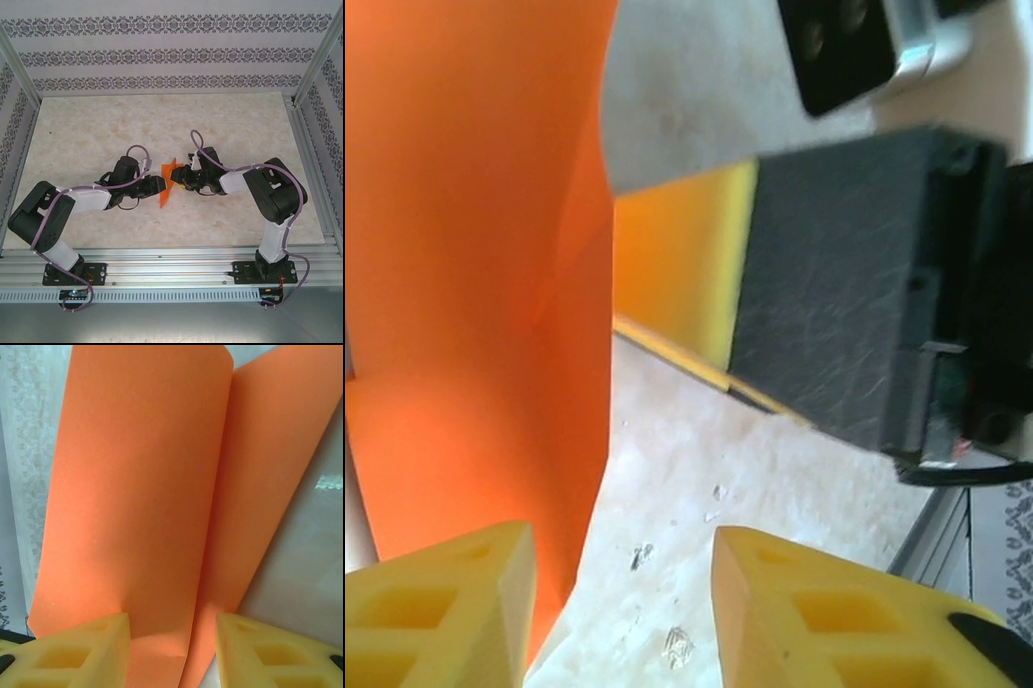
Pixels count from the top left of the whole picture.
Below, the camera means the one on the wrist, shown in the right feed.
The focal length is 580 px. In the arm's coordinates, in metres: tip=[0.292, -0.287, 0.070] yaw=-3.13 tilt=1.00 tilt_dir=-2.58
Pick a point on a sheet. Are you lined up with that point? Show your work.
Sheet: at (468, 246)
Spot straight below the gripper: (427, 495)
Offset right in the image ≈ 0.010 m
Offset up in the image ≈ 0.055 m
Image right, in the arm's axes = (cos(yaw), sin(yaw)) = (cos(-3.13), sin(-3.13)) = (-1.000, -0.012)
Image up, in the arm's axes = (-sin(yaw), cos(yaw)) = (0.012, -1.000)
Move = offset right · image right + offset up · image up = 0.010 · (-1.000, -0.012) + 0.055 · (0.012, -1.000) = (-0.009, -0.055) m
Target = tip + move = (0.292, -0.287) + (-0.009, -0.055) = (0.283, -0.342) m
Length of the move = √((-0.009)² + (-0.055)²) = 0.056 m
Lined up (within 0.02 m)? 0.056 ≥ 0.02, so no
